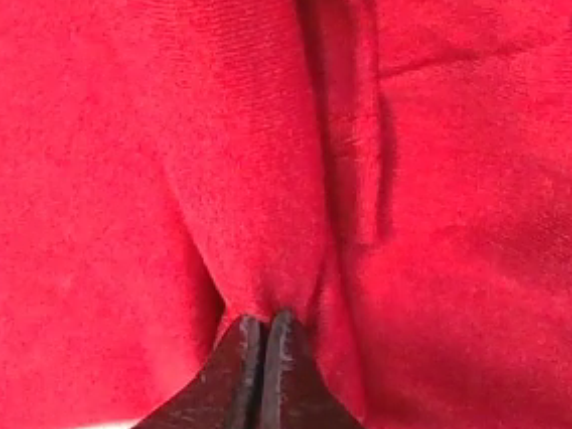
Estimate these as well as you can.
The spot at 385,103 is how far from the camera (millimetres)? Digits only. 137
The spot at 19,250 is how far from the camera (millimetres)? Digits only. 167
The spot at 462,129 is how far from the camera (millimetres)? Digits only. 135
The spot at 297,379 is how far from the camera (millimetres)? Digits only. 109
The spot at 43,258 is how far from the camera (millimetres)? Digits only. 166
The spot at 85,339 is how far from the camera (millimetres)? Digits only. 171
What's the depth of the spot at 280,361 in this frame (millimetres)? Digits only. 118
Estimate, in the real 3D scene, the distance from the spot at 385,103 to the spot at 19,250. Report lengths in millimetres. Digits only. 84
